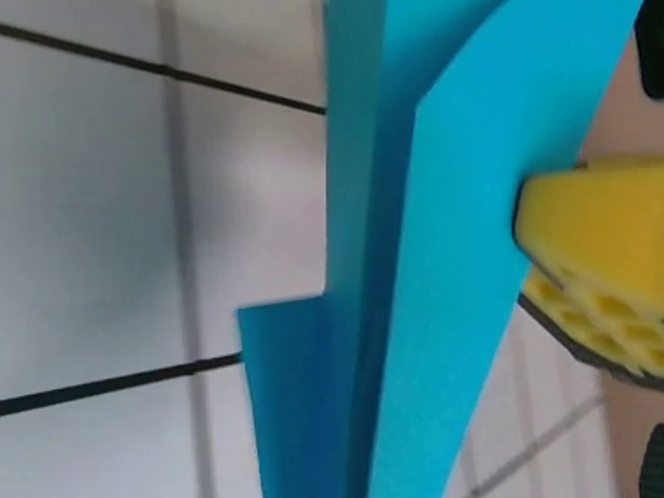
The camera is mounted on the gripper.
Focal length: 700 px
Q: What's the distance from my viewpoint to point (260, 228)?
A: About 0.265 m.
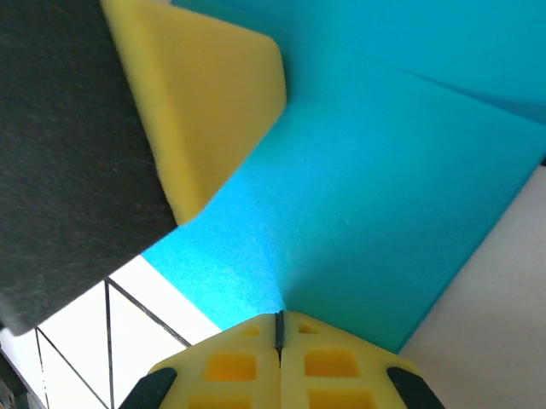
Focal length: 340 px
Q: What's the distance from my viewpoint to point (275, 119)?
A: About 0.074 m.
